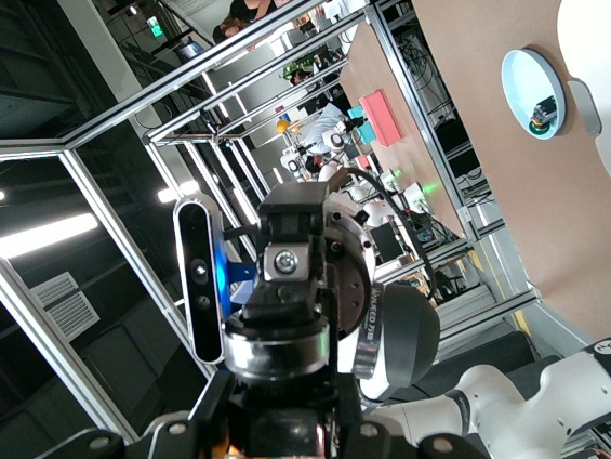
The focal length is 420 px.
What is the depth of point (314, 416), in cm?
13.1
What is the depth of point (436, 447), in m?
0.107
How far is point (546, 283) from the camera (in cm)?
126.4
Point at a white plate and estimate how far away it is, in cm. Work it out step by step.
Location: (529, 77)
Opposite edges: (520, 50), (549, 137)
Size in the image = sqrt((549 - 520)^2 + (137 - 50)^2) = 92 px
True size: about 17.1 cm
Depth = focal length * true size / size in the image = 420 * 17.1 / 92 = 78.1 cm
